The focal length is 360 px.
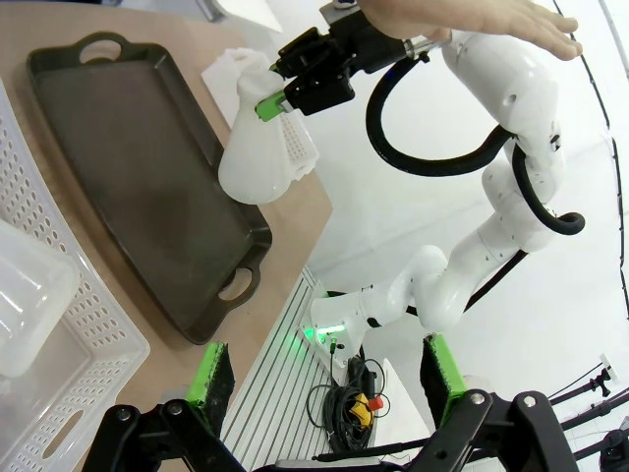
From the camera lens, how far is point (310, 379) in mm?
930

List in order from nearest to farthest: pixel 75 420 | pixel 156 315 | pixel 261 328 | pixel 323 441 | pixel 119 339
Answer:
1. pixel 75 420
2. pixel 119 339
3. pixel 156 315
4. pixel 261 328
5. pixel 323 441

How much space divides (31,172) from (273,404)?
2.322 feet

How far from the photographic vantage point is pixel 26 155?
199 mm

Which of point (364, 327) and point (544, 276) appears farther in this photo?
point (544, 276)

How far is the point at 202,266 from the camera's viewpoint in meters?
0.458

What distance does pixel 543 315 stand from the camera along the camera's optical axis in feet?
4.828

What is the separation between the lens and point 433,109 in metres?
1.347

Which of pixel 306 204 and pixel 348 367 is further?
pixel 348 367

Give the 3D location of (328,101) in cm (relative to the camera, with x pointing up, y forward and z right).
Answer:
(14.3, 34.9, 1.5)

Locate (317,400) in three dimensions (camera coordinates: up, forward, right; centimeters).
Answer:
(-44.2, 91.9, 1.1)

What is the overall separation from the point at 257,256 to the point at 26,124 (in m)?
0.387

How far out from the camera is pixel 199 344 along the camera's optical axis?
1.215 ft

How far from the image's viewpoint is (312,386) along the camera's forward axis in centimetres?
92.1

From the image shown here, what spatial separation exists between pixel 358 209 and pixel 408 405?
974mm

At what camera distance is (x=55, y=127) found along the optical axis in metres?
0.291

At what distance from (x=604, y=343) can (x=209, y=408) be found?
213.7cm

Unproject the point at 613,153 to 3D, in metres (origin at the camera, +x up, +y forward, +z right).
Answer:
(0.378, 1.127, 1.308)

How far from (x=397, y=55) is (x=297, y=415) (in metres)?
0.798

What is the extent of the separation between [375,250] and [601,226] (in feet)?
3.833

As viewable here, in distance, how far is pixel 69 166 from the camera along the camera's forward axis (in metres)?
0.309

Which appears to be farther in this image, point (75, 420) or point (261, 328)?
point (261, 328)

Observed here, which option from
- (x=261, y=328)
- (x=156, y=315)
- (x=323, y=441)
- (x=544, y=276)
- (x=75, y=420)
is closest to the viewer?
(x=75, y=420)
